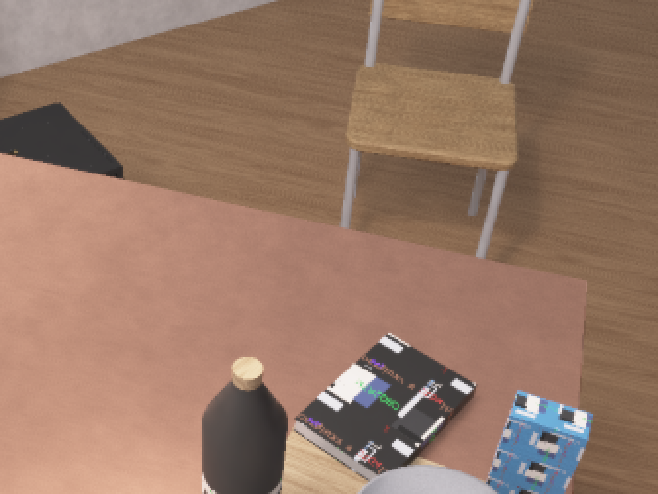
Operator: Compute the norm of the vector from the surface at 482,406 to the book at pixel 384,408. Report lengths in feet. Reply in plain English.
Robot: About 0.5 ft.
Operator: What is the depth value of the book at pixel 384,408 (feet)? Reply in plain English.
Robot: About 4.2 ft from the camera.
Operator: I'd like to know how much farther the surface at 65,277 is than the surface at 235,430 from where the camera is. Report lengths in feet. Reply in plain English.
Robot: My estimate is 1.7 ft.
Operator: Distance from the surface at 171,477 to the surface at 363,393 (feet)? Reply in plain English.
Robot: About 0.9 ft.
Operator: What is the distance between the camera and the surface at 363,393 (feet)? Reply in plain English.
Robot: That's 4.2 ft.
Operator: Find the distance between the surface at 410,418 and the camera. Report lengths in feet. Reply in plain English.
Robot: About 4.1 ft.
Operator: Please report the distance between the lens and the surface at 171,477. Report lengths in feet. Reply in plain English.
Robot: Depth: 3.9 ft.
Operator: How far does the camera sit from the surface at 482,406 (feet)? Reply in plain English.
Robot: About 4.3 ft from the camera.
